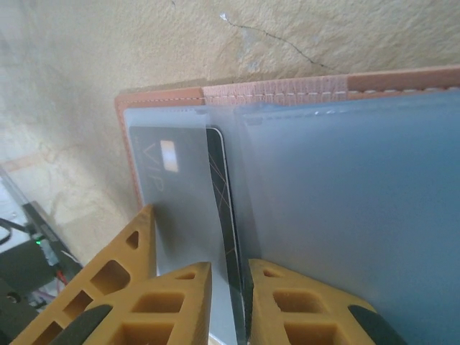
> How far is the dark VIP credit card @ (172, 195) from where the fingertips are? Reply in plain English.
The dark VIP credit card @ (172, 195) sits 4 centimeters from the gripper's fingertips.
